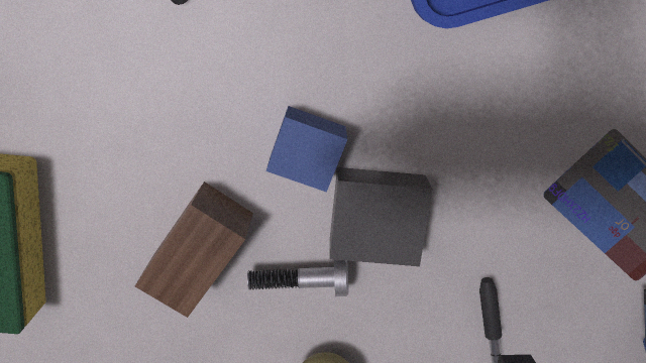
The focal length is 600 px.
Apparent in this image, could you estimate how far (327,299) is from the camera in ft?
1.209

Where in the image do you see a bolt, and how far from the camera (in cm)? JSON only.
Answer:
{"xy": [303, 278], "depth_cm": 34.5}

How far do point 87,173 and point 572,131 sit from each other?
0.275 m

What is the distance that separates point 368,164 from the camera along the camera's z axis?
33.9 cm

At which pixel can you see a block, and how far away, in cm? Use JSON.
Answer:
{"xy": [307, 149], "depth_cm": 30.8}

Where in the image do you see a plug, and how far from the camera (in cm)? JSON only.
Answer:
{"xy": [491, 316], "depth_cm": 36.0}

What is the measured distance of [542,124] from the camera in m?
0.331

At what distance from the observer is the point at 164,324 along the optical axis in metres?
0.374

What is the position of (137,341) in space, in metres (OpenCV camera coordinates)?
(-0.117, 0.101, 0.379)

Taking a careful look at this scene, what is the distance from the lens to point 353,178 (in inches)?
12.71

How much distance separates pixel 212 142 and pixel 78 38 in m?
0.088

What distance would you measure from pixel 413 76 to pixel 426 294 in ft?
0.444

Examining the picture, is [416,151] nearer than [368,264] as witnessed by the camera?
Yes

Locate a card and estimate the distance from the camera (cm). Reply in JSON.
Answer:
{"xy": [608, 201], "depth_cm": 34.6}

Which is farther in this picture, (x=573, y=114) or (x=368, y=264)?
(x=368, y=264)

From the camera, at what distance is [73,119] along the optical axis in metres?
0.331

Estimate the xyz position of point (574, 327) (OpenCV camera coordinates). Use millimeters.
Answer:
(158, 92, 375)

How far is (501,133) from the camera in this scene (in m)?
0.333

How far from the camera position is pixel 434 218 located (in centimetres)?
35.0

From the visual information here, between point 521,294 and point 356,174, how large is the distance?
0.434 feet
